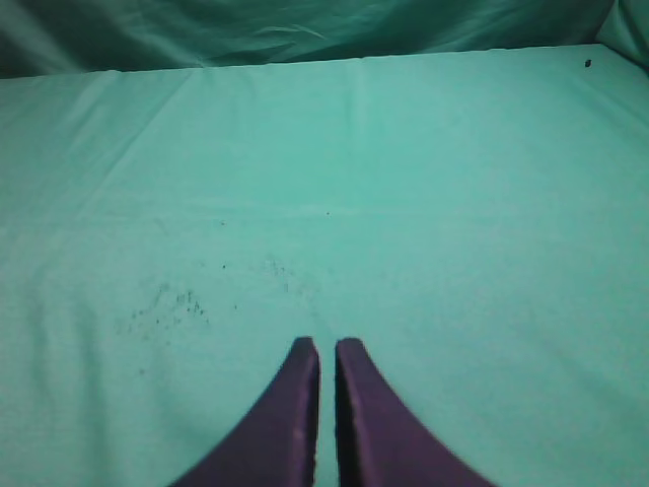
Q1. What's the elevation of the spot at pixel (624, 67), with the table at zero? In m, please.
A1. around 0.000 meters

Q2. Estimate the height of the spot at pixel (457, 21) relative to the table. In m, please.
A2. around 0.028 meters

